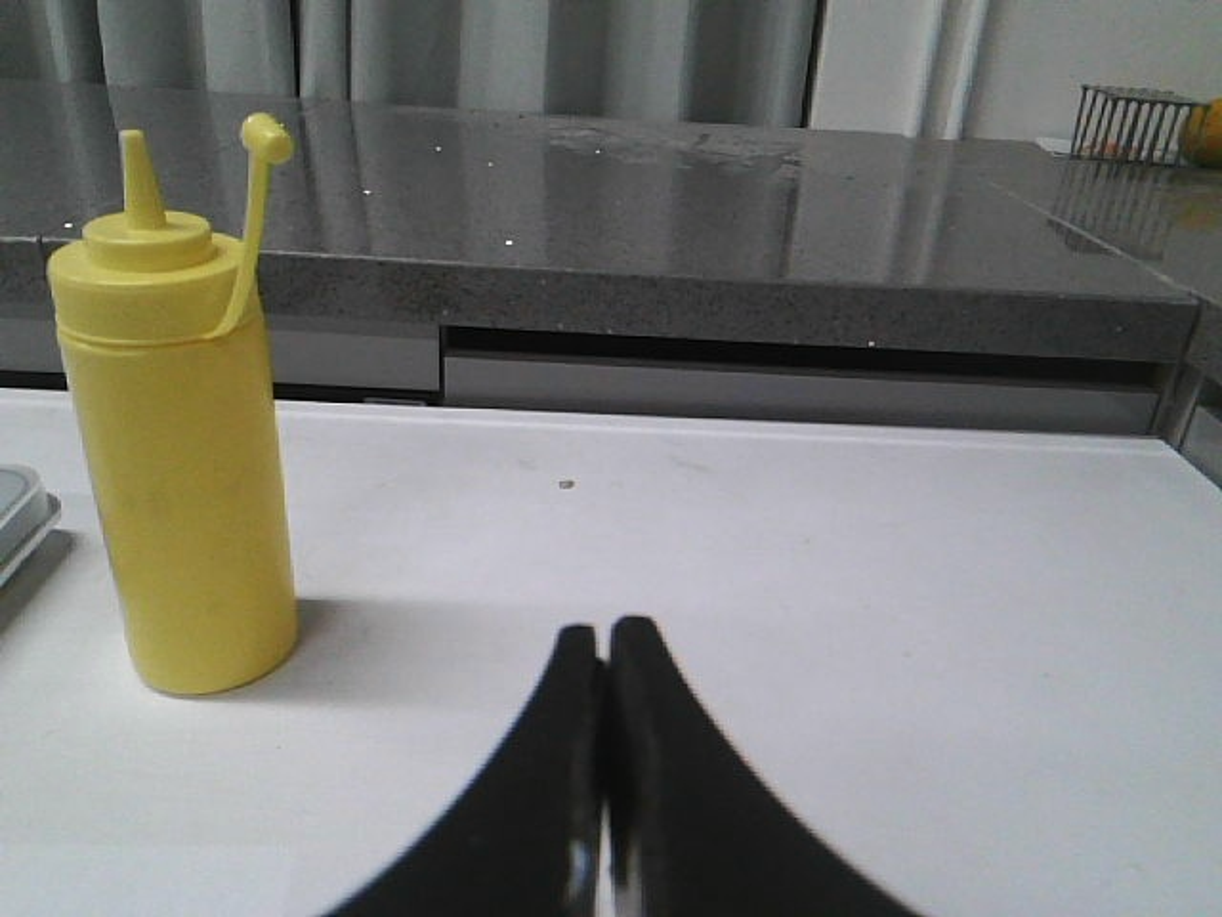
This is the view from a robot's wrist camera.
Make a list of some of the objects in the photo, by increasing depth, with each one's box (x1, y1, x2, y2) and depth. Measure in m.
yellow mustard bottle: [48, 115, 298, 695]; 0.298 m
black wire basket: [1069, 84, 1203, 164]; 1.024 m

